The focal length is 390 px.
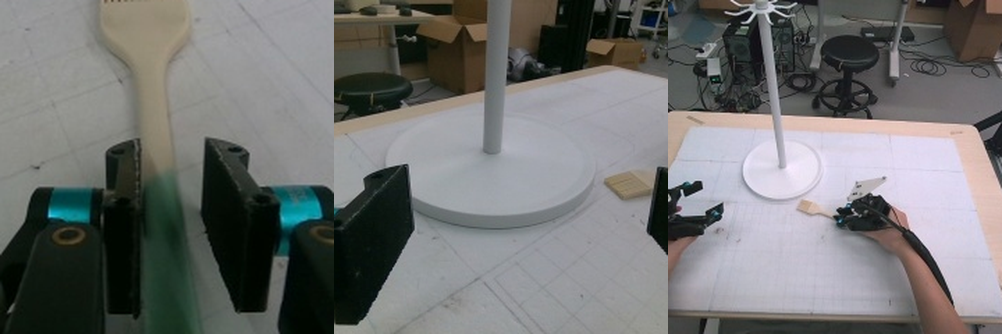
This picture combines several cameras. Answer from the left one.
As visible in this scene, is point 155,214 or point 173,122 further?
point 173,122

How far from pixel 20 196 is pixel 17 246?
1.73 inches

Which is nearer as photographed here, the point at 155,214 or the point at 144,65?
the point at 155,214

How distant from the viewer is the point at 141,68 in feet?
0.425

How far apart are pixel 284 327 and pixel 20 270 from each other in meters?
0.048

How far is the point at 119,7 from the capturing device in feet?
0.460

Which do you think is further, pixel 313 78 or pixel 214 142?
pixel 313 78

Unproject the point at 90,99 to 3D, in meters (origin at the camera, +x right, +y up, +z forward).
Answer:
(-0.025, 0.022, 0.126)

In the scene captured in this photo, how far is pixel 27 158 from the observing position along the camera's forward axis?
0.115 meters

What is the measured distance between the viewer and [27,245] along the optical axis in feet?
0.227

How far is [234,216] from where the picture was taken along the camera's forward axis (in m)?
0.078

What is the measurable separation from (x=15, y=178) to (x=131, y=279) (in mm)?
57

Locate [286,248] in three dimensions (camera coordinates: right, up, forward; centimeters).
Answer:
(2.2, -1.5, 7.5)

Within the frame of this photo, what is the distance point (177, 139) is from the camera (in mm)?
121

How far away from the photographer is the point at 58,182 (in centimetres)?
11.2

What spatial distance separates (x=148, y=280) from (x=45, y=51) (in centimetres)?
9.1

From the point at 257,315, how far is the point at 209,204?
3.2 centimetres

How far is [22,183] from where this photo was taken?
0.365ft

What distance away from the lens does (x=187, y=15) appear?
5.52 inches

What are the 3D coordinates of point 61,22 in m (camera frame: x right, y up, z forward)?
(-0.039, 0.054, 0.142)

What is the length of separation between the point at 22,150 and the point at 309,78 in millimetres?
97
